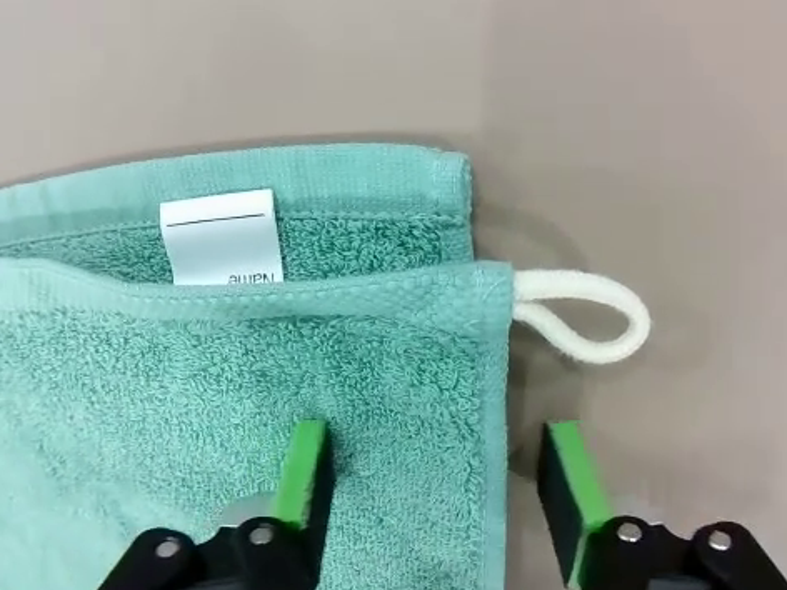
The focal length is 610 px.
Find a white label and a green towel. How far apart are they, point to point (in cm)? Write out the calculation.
White label: at (220, 239), depth ≈ 14.0 cm
Green towel: at (84, 400), depth ≈ 15.7 cm
Gap across the image ≈ 7.0 cm
Depth gap = 15.7 - 14.0 = 1.7 cm
Distance = √(gap across the image² + depth gap²) = √(7.0² + 1.7²) = 7.2 cm
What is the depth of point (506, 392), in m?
0.148
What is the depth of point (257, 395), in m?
0.148
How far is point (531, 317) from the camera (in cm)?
13.1
